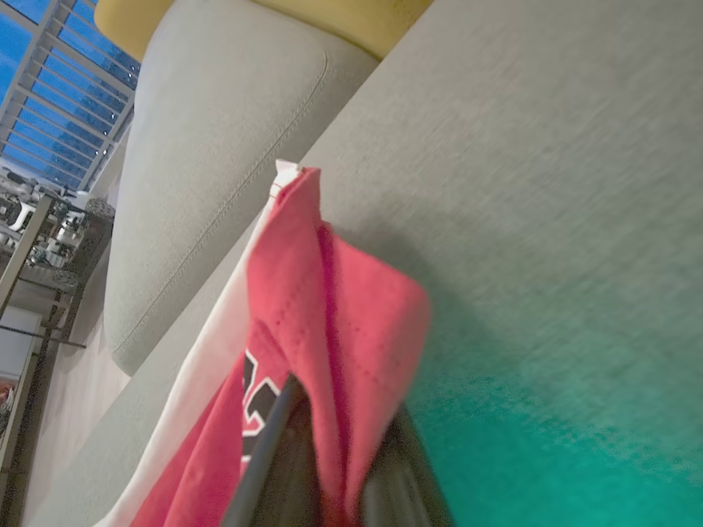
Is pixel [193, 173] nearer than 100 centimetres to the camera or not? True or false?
True
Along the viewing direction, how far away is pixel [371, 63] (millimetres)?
389
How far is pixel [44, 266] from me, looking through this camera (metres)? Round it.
2.12
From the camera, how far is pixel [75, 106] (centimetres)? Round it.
259
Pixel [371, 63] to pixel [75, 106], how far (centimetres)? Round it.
320
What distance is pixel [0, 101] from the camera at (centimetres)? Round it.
241
